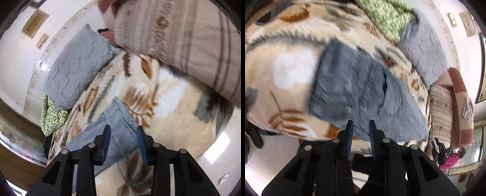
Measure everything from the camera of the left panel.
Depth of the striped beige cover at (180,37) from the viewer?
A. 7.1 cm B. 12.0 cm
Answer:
B
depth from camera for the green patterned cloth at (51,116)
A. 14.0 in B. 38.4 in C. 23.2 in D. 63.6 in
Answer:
C
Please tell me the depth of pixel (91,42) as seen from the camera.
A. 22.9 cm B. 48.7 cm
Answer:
B
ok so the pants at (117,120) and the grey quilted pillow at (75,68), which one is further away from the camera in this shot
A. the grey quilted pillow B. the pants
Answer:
A
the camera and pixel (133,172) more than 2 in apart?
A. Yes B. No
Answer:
A
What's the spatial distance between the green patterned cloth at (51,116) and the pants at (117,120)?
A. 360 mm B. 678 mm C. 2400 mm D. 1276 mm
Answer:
B
